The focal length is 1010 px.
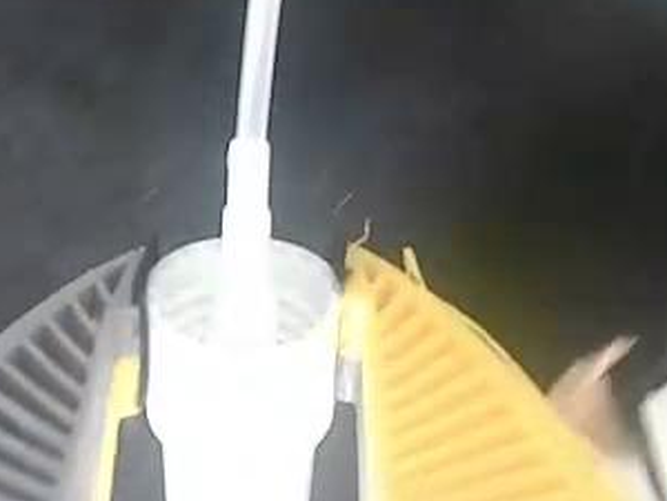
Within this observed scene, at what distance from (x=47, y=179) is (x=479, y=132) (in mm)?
71

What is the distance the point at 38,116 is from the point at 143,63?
20mm

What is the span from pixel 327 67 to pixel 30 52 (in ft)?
0.15

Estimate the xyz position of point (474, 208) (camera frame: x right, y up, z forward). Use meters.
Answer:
(0.023, 0.007, 0.169)

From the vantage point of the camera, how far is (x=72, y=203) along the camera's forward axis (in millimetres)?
167

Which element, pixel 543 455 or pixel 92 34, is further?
pixel 92 34

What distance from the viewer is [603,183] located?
0.17 meters

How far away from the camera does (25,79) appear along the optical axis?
0.16 m

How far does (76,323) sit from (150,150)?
0.179 ft

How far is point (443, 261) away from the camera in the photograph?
174 mm

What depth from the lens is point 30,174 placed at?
16.5 cm

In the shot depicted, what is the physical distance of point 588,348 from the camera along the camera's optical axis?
0.18 meters

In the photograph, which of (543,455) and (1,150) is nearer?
(543,455)

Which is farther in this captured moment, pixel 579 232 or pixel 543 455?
pixel 579 232

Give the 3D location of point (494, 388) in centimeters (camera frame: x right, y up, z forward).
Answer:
(1.7, -1.4, 10.8)

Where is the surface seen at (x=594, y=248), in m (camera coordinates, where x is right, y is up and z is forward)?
(0.044, 0.001, 0.173)

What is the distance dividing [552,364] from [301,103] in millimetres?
67

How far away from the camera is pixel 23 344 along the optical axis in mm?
108

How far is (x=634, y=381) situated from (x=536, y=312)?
0.078ft

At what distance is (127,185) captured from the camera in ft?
0.54

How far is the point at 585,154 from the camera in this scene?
0.541ft
